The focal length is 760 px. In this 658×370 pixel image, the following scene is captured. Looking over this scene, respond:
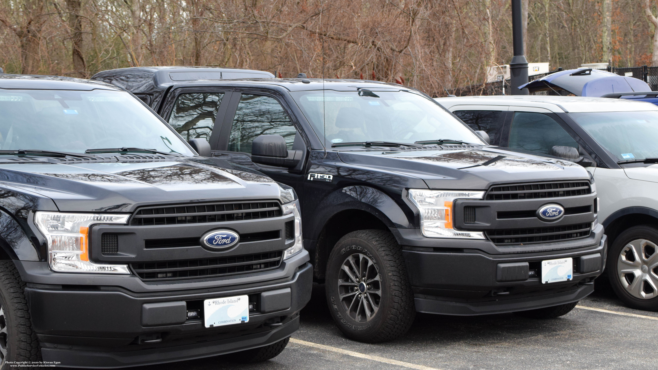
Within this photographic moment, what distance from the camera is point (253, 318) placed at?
430 cm

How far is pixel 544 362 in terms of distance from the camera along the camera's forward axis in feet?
17.2

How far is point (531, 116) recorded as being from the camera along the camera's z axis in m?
7.78

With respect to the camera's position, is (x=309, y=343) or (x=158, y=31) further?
(x=158, y=31)

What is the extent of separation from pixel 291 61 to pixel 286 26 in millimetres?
775

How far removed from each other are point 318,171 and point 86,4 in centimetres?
1352

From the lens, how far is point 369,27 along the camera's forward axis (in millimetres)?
16094

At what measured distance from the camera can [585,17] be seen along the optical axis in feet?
166

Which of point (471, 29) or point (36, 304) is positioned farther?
point (471, 29)

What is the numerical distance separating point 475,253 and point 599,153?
8.46 ft

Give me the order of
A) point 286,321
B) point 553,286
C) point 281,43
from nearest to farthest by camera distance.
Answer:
point 286,321 → point 553,286 → point 281,43

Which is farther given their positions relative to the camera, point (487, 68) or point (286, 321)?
point (487, 68)

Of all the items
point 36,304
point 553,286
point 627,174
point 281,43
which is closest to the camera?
point 36,304

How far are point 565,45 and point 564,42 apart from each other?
0.44 m

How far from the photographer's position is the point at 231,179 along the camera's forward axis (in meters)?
4.61

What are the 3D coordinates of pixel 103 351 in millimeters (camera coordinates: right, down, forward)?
(-1186, 877, 3982)

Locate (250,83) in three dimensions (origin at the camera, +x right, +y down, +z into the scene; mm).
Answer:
(-728, -949, 7059)

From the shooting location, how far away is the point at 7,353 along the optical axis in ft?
12.8

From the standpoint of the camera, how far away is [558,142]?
749 centimetres

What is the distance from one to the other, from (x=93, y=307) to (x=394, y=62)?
13.1m

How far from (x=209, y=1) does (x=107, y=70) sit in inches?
284

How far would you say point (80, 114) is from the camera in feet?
18.0

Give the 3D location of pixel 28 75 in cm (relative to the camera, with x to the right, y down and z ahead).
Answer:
(-229, -83, 576)
